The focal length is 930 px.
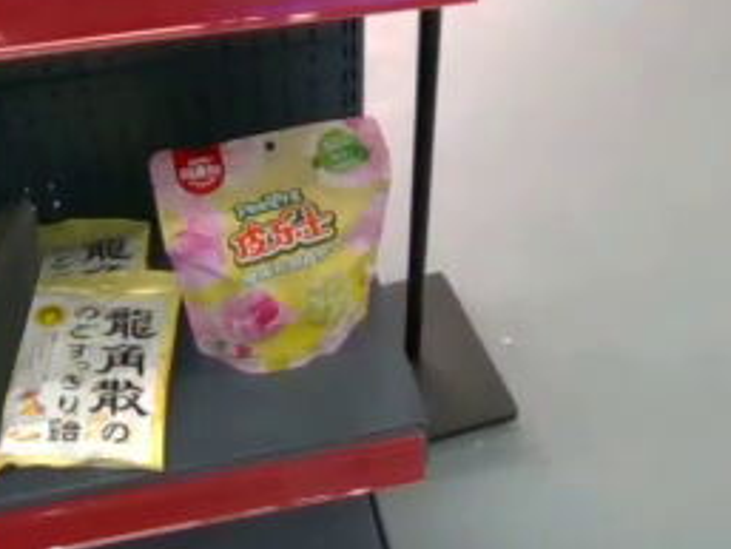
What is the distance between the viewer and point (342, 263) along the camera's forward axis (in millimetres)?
729

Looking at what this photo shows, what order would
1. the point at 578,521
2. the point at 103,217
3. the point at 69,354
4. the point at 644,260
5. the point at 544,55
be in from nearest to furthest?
1. the point at 69,354
2. the point at 103,217
3. the point at 578,521
4. the point at 644,260
5. the point at 544,55

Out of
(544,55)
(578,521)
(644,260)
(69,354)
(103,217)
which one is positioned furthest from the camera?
(544,55)

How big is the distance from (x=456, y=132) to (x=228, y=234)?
119.8 centimetres

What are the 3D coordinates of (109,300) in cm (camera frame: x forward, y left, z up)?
(78.9, 21.7, -2.3)

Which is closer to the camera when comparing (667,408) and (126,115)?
(126,115)

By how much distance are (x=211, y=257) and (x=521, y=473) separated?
77.0 cm

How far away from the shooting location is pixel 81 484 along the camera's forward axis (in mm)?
684

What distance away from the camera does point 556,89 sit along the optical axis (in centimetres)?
191.5

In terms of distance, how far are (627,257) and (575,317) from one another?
0.573ft

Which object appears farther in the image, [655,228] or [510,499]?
[655,228]

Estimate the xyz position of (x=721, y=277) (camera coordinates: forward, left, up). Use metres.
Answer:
(1.596, -0.594, -0.006)

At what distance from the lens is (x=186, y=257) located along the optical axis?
0.682m

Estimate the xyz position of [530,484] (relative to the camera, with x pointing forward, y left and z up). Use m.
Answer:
(1.303, -0.227, -0.291)

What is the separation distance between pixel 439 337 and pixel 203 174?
832 mm

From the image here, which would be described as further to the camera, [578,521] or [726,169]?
[726,169]

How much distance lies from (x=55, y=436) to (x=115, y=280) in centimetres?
16.2

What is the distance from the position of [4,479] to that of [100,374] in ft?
0.349

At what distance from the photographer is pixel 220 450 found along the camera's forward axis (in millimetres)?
713

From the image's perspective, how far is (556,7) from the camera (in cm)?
210.2

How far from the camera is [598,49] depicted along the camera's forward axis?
6.605 feet

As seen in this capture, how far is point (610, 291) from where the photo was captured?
1.560 m

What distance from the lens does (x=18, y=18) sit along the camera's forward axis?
39.1cm
